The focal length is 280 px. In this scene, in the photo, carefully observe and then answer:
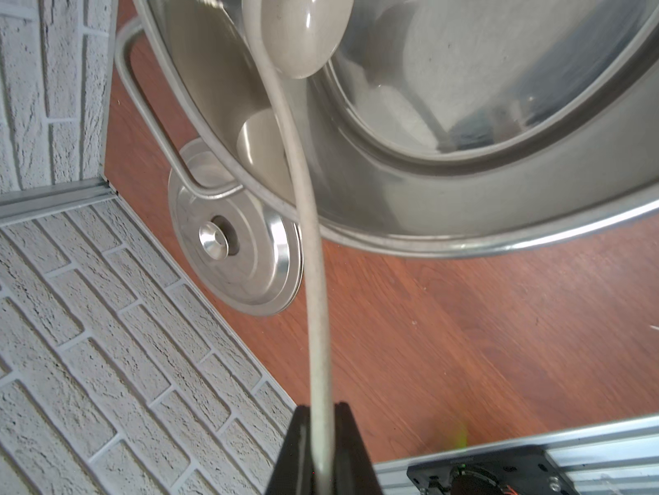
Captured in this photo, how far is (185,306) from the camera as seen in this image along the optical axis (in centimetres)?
55.8

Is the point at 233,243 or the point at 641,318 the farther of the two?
the point at 233,243

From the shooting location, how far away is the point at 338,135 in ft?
0.85

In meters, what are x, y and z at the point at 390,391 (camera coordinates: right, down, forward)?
(0.085, 0.188, 0.383)

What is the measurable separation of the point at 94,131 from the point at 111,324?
12.60 inches

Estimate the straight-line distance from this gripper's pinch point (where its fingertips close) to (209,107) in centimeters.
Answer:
14.9

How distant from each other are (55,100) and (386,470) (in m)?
0.75

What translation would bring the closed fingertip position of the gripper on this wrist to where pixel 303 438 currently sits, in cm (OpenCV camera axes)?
(-0.5, -0.4, -2.0)

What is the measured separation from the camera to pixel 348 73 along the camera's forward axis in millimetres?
254

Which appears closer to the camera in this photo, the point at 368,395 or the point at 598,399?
the point at 598,399

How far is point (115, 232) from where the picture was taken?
555 millimetres

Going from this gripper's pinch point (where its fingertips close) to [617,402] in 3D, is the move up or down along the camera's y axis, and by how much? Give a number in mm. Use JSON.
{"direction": "down", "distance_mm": 79}

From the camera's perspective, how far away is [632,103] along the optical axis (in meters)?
0.18

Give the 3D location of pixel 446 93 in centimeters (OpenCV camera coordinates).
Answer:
(9.3, -11.5, 22.6)

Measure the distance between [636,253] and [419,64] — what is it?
0.697ft

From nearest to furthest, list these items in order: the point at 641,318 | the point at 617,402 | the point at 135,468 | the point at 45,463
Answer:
1. the point at 641,318
2. the point at 617,402
3. the point at 45,463
4. the point at 135,468

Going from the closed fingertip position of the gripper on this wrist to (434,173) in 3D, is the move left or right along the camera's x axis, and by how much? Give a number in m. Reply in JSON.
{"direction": "right", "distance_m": 0.093}

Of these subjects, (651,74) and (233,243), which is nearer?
(651,74)

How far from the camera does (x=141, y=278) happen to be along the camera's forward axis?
53.7 centimetres

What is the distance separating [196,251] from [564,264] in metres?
0.47

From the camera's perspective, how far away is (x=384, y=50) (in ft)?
0.77

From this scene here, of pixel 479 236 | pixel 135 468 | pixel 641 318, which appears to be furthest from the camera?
pixel 135 468

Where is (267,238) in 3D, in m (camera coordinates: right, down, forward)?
(-0.085, -0.011, 0.372)

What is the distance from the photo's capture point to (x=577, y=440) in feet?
0.93

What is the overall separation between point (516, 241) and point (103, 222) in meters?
0.69

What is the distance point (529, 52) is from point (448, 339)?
251 mm

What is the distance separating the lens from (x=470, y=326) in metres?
0.29
